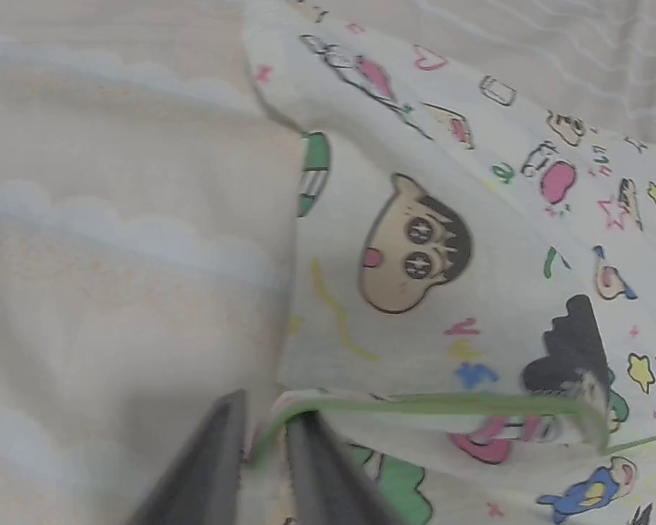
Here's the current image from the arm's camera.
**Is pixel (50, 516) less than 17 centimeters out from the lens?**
yes

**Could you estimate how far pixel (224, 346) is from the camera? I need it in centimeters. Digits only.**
11.7

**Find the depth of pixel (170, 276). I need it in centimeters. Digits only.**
11.7

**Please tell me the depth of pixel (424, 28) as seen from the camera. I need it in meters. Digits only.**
0.225

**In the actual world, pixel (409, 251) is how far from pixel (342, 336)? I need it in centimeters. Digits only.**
3.8

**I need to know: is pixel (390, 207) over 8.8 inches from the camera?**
no

